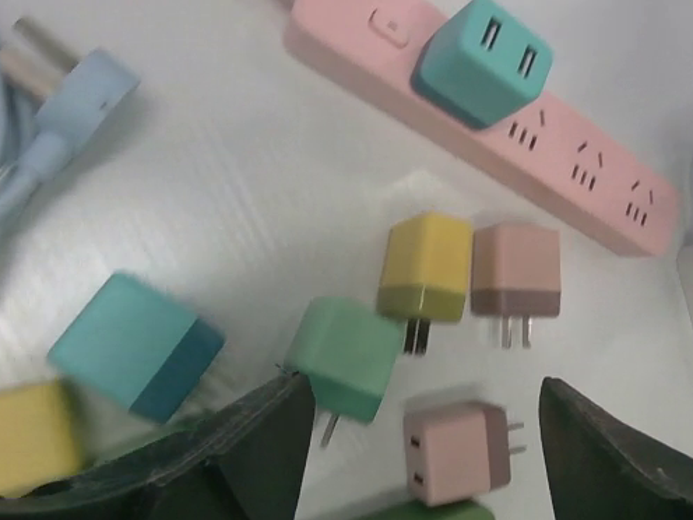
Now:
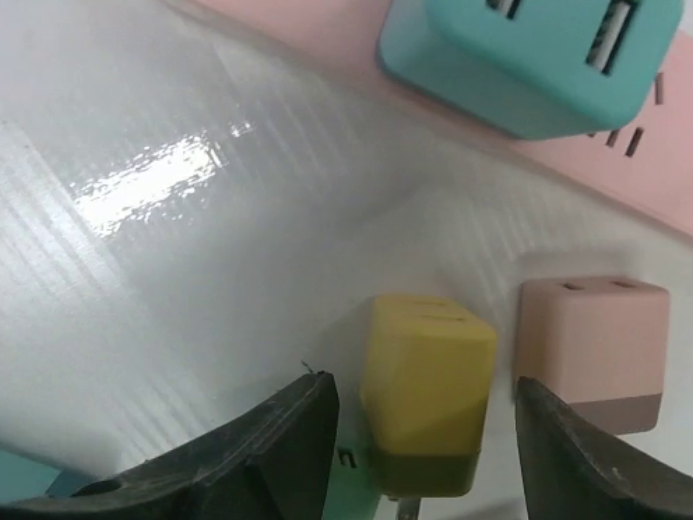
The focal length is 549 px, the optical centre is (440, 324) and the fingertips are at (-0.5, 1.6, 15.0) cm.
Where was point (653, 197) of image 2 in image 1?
[544, 174]
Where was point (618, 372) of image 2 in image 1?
[534, 273]
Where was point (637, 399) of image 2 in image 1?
[547, 292]
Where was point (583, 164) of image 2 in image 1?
[509, 151]
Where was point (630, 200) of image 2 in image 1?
[534, 174]
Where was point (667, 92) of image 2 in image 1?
[546, 120]
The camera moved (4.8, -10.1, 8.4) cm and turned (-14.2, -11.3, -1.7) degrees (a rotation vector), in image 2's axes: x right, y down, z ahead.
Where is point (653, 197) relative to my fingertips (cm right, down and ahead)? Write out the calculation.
Match in image 1: (544, 174)
Lens distortion: small
With the camera's turn undone = (544, 174) rotated by (14.2, 11.3, 1.7) degrees = (689, 3)
Disparity in y = 3 - 197 = -194 px
Pixels from centre = 3 - 324 = -321 px
Depth = (focal length * move down - pixels from centre * move ahead) / disparity = (549 * (-10.1) - (-321) * 8.4) / (-194) = (-5544.9 - (-2696.4)) / (-194) = -2848.5 / (-194) = 14.7 cm
Right of the camera = (x - centre x) * depth / focal length = (653 - 440) * 14.7 / 549 = 5.7 cm
Down from the camera = (y - centre y) * depth / focal length = (197 - 324) * 14.7 / 549 = -3.4 cm
Offset = (right, down, depth) - fingertips = (5.7, -3.4, 14.7) - (-0.5, 1.6, 15.0) = (6.2, -5.0, -0.3) cm
Between the fingers? no
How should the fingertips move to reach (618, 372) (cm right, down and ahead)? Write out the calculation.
Match in image 1: (534, 273)
Lens distortion: small
With the camera's turn undone = (534, 273) rotated by (14.2, 11.3, 1.7) degrees = (664, 127)
Disparity in y = 127 - 372 = -245 px
Pixels from centre = 127 - 324 = -197 px
Depth = (focal length * move down - pixels from centre * move ahead) / disparity = (549 * (-10.1) - (-197) * 8.4) / (-245) = (-5544.9 - (-1654.8)) / (-245) = -3890.1 / (-245) = 15.9 cm
Right of the camera = (x - centre x) * depth / focal length = (618 - 440) * 15.9 / 549 = 5.2 cm
Down from the camera = (y - centre y) * depth / focal length = (372 - 324) * 15.9 / 549 = 1.4 cm
Offset = (right, down, depth) - fingertips = (5.2, 1.4, 15.9) - (-0.5, 1.6, 15.0) = (5.7, -0.2, 0.9) cm
Between the fingers? no
